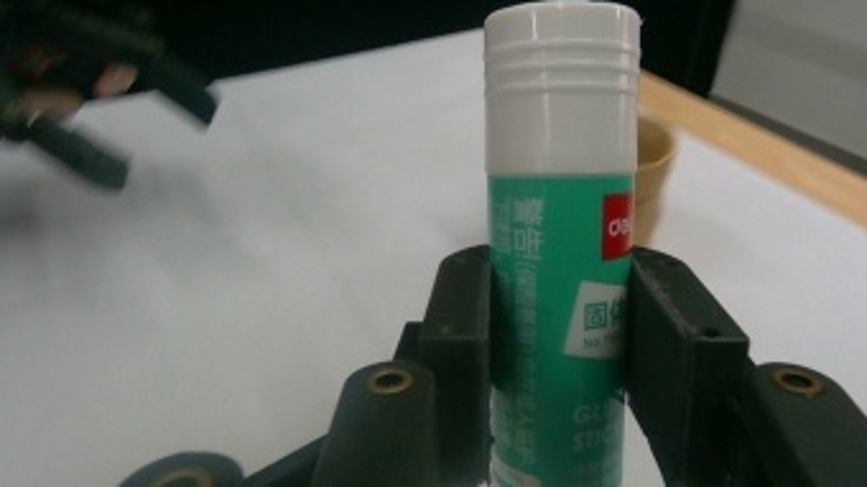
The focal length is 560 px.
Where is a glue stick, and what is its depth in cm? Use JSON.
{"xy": [559, 44], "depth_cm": 8.4}
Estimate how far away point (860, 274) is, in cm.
32.2
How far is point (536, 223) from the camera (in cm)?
8.9
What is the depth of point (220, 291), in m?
0.31
